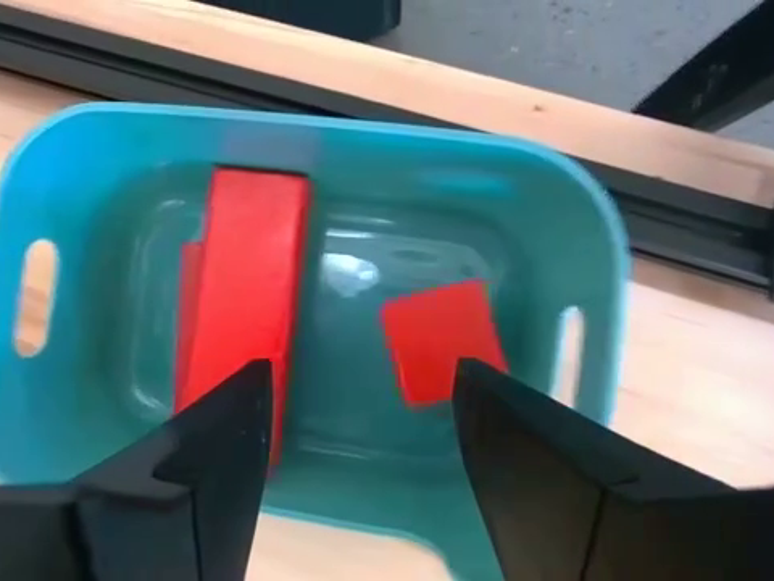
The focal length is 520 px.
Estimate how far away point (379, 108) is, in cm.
17.6
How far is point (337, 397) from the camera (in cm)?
18.2
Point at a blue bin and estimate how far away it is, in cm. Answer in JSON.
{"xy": [449, 207], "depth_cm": 16.2}
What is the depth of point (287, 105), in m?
0.179
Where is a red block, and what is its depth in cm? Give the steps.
Pixel: (439, 321)
Endpoints: (391, 357), (494, 329)
Size in the image = sqrt((494 - 391)^2 + (357 - 329)^2) = 107 px
Actual size ≈ 3.1 cm
Distance = focal length * actual size / size in the image = 520 * 3.1 / 107 = 15.1 cm
